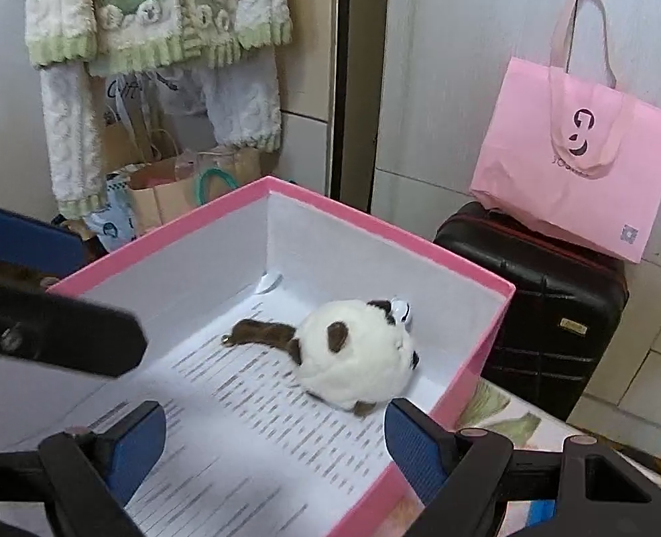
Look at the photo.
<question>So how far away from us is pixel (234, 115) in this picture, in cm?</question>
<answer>117.1cm</answer>
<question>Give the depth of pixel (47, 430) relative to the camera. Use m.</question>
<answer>0.284m</answer>
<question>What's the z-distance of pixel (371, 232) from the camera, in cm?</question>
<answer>34.3cm</answer>
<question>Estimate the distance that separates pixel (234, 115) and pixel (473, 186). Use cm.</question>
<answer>64.0cm</answer>
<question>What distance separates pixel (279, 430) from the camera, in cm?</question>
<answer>32.0cm</answer>
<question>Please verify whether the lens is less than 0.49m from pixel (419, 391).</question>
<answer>yep</answer>
